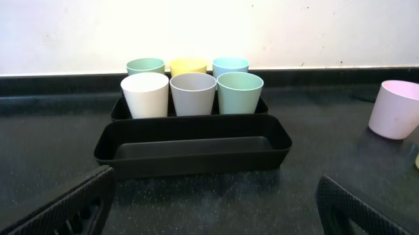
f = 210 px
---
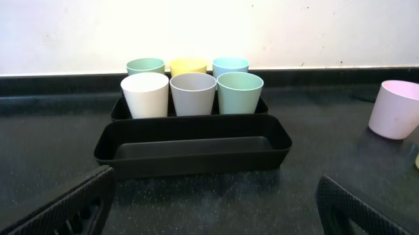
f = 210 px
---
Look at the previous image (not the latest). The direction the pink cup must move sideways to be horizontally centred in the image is left.
